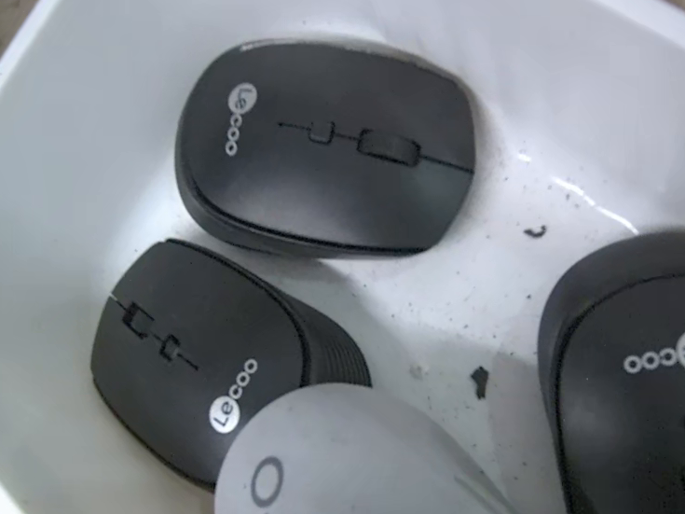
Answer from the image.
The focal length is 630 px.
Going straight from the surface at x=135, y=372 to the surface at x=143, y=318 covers 0.016 metres.
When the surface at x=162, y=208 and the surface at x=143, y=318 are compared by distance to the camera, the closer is the surface at x=143, y=318.
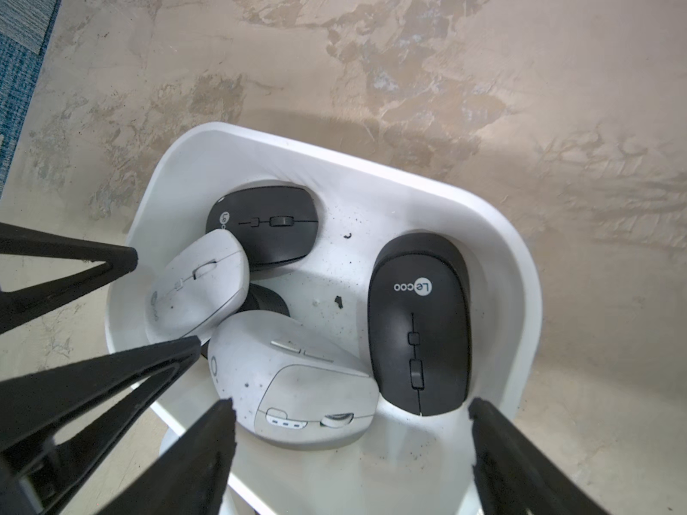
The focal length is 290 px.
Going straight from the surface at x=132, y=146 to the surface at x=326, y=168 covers 0.299 metres.
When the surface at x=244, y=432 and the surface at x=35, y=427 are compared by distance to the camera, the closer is the surface at x=35, y=427.
